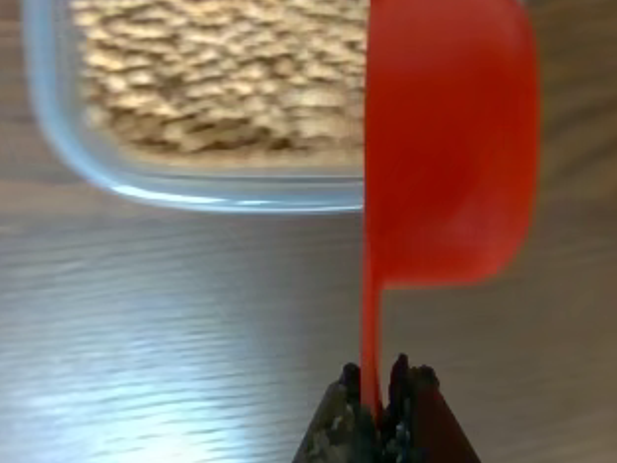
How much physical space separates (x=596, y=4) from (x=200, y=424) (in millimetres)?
274

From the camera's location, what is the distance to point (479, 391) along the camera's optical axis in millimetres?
326

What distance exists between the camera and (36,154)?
0.918 feet

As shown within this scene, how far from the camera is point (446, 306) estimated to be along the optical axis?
0.313 m

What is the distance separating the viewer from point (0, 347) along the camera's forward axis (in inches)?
11.73

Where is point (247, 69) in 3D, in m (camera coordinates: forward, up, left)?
(0.234, 0.059, 0.022)

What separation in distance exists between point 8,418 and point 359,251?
17.7 cm

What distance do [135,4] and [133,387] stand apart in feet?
0.573

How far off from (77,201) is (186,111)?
8.4 centimetres

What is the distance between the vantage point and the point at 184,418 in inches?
12.37

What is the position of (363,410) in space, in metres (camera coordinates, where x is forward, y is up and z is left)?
(0.088, -0.024, -0.008)

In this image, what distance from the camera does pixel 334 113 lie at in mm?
243

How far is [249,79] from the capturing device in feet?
0.768

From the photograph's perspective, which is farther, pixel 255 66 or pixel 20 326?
pixel 20 326

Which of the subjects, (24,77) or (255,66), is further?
(24,77)

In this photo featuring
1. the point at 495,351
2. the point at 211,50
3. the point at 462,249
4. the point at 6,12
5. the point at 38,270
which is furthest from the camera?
the point at 495,351

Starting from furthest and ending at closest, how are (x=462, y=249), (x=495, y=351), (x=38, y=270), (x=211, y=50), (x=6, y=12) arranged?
(x=495, y=351), (x=38, y=270), (x=6, y=12), (x=211, y=50), (x=462, y=249)

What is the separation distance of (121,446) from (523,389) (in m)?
0.201

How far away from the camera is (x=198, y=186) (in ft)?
0.728

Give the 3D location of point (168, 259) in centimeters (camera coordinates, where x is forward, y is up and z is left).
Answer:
(29.6, -1.2, 6.2)

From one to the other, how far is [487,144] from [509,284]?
0.237 metres

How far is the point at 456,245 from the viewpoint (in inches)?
3.70
